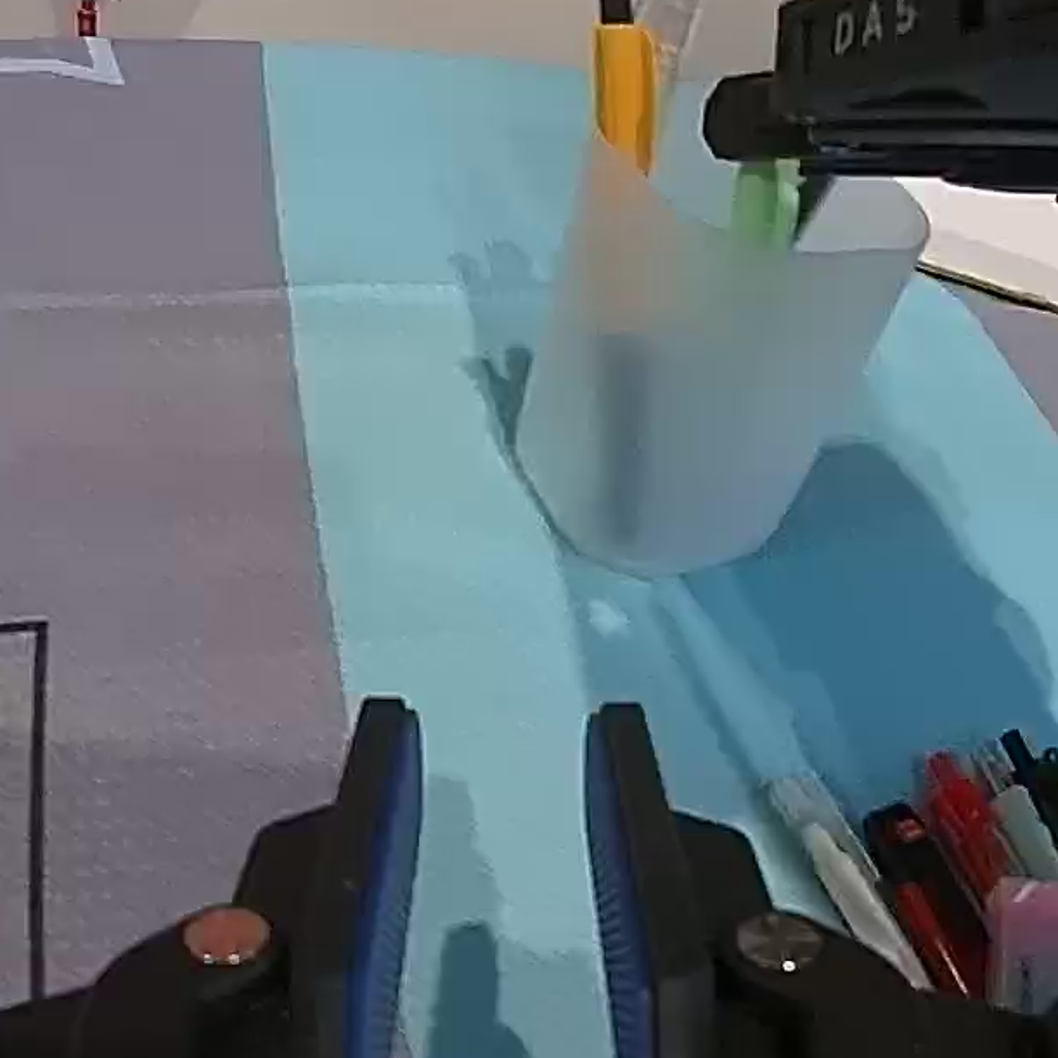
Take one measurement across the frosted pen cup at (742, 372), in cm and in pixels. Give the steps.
Physical span ~ 7.2 cm
Edges: (549, 322), (854, 402)
Span in the image = sqrt((854 - 549)**2 + (402 - 322)**2) = 315 px
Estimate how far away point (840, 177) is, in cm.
20.9
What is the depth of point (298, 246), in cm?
32.3
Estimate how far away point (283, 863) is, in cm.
9.2
